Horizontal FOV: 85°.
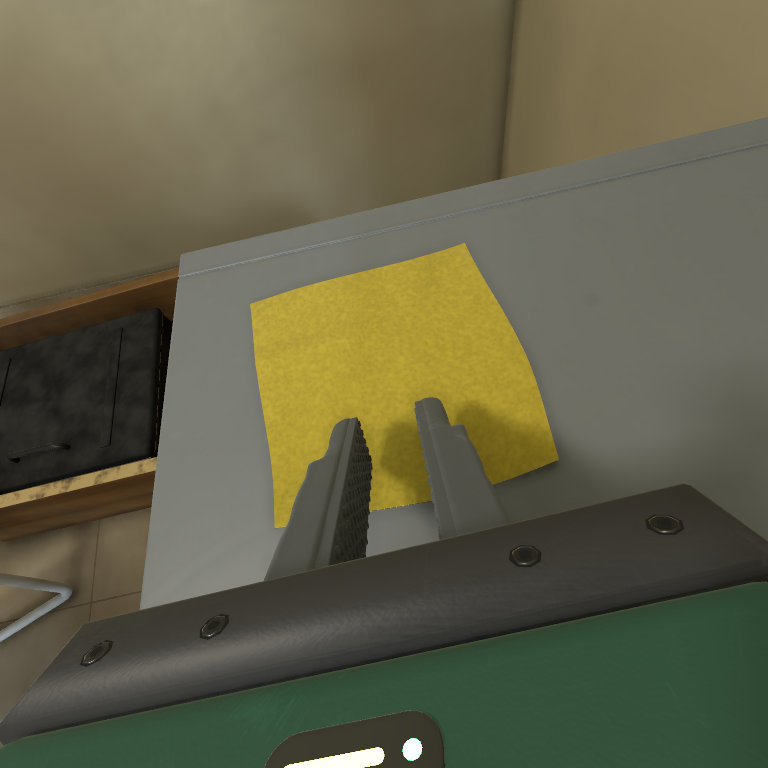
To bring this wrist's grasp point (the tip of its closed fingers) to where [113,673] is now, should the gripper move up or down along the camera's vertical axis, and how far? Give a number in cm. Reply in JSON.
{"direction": "down", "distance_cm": 2.2}

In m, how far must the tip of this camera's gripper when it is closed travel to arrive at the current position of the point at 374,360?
0.059

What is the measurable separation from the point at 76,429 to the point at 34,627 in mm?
477

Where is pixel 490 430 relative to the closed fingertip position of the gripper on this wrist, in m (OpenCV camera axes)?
(0.048, 0.001, 0.019)

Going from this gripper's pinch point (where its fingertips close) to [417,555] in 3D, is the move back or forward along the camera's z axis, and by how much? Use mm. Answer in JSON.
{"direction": "back", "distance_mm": 114}

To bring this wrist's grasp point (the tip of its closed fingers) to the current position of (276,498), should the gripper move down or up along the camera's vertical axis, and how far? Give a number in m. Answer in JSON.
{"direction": "down", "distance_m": 0.035}

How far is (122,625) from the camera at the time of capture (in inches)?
2.91

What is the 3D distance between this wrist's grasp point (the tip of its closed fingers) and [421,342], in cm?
6.6

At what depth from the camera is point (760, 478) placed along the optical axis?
0.176 meters

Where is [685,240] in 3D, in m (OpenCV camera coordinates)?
(0.164, -0.078, 0.228)

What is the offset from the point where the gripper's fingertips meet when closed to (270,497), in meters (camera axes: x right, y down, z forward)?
(-0.061, 0.035, 0.026)

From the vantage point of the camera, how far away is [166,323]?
1.036 m

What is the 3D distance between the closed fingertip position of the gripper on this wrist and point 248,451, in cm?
8.7

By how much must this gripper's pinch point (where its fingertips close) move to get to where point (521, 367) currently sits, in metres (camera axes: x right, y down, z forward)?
(0.066, -0.030, 0.028)

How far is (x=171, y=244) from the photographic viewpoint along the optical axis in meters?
1.179

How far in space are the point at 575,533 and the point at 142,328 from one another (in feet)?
3.676

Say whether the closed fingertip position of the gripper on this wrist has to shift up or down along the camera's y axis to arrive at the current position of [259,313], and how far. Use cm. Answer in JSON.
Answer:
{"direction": "up", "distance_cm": 6.5}

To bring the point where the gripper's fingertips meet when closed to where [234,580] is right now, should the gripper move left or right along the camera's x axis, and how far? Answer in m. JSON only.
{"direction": "left", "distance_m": 0.074}

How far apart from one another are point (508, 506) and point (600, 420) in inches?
2.37

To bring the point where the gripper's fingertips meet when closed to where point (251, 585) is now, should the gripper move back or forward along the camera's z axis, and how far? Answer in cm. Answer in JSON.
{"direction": "back", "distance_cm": 11.0}
